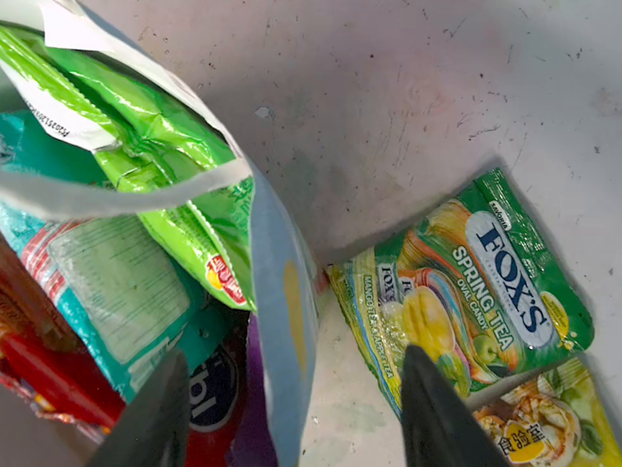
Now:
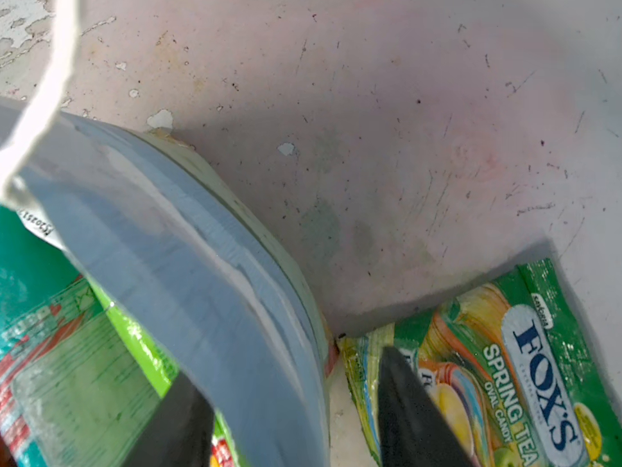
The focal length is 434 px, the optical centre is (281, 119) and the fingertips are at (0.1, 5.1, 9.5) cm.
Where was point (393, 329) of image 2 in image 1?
[373, 250]
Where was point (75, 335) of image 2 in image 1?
[94, 221]
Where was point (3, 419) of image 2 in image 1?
[42, 275]
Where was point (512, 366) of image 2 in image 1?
[479, 263]
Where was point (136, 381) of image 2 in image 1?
[148, 266]
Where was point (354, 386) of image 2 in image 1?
[344, 305]
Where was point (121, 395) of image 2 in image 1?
[136, 273]
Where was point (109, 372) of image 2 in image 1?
[124, 255]
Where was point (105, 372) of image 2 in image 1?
[121, 254]
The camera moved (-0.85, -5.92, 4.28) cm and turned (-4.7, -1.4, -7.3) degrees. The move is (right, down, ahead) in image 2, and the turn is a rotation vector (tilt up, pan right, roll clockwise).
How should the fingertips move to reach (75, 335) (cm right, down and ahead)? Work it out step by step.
In image 1: (94, 221)
Lens distortion: small
Corrected for the turn = (94, 221) rotated by (4.7, 1.4, 7.3) degrees = (100, 160)
Parallax in y = 160 − 335 = -175 px
Pixels from centre = 160 − 119 = 41 px
Depth = (focal length × move down − pixels from centre × move ahead) / parallax = (434 × (-5.92) − 41 × 4.28) / (-175) = (-2569.28 − 175.48) / (-175) = -2744.76 / (-175) = 15.7 cm
Right of the camera ≈ -7.5 cm
Down from the camera ≈ 7.3 cm
Offset = (right, down, depth) − fingertips = (-7.5, 7.3, 15.7) − (0.1, 5.1, 9.5) = (-7.6, 2.2, 6.2) cm
Would closing now pinch that exact spot? no
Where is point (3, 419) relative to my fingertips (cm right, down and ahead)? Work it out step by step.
In image 1: (42, 275)
Lens distortion: small
Corrected for the turn = (42, 275) rotated by (4.7, 1.4, 7.3) degrees = (46, 205)
Parallax in y = 205 − 419 = -214 px
Pixels from centre = 205 − 119 = 86 px
Depth = (focal length × move down − pixels from centre × move ahead) / parallax = (434 × (-5.92) − 86 × 4.28) / (-214) = (-2569.28 − 368.08) / (-214) = -2937.36 / (-214) = 13.7 cm
Right of the camera ≈ -8.8 cm
Down from the camera ≈ 8.9 cm
Offset = (right, down, depth) − fingertips = (-8.8, 8.9, 13.7) − (0.1, 5.1, 9.5) = (-8.9, 3.8, 4.2) cm
Would closing now pinch that exact spot? no
